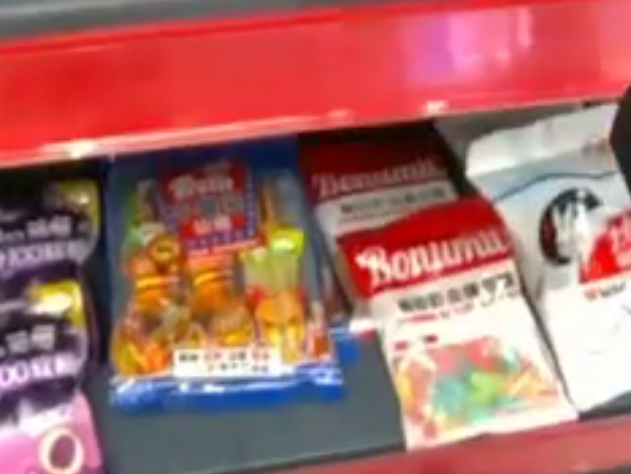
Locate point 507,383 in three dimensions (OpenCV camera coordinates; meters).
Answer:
(0.130, 0.101, 0.650)

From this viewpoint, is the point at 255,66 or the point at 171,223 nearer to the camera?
the point at 255,66

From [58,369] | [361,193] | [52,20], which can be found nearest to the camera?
[52,20]

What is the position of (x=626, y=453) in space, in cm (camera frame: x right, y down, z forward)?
(22.0, 15.5, 68.8)

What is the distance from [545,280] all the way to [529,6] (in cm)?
42.0

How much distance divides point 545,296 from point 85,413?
13.43 inches

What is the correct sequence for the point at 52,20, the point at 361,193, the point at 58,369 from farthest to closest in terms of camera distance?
the point at 361,193
the point at 58,369
the point at 52,20

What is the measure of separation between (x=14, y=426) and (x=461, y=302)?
12.66 inches

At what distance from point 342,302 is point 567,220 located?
18.1 centimetres

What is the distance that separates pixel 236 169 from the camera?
0.701 meters

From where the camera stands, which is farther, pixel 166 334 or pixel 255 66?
pixel 166 334

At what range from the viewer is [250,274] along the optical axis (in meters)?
0.652

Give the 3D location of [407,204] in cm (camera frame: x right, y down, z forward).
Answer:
(6.7, -2.5, 70.1)

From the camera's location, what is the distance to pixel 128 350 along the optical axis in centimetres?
60.6

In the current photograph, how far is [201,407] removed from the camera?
612 mm

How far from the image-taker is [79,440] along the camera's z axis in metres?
0.584

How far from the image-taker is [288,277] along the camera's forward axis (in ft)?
2.152

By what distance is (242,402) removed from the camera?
61.5 centimetres

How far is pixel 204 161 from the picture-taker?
70.2 cm

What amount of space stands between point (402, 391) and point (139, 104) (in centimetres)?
41.4

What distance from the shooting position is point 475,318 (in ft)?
2.151

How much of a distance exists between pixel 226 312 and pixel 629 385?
29.2 cm

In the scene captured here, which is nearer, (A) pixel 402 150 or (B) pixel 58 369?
(B) pixel 58 369
